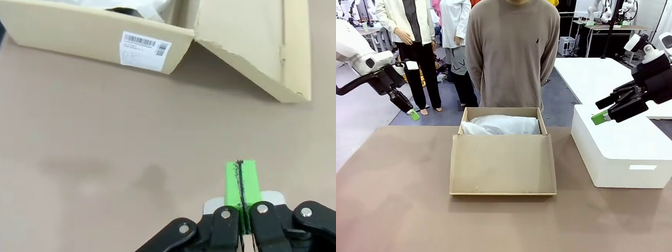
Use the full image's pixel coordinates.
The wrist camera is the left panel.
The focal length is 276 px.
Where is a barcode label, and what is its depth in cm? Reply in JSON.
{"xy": [144, 49], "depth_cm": 27.6}
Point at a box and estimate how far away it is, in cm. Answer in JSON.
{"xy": [68, 23], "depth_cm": 23.9}
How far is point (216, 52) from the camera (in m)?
0.265
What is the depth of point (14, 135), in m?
0.283
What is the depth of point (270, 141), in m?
0.391
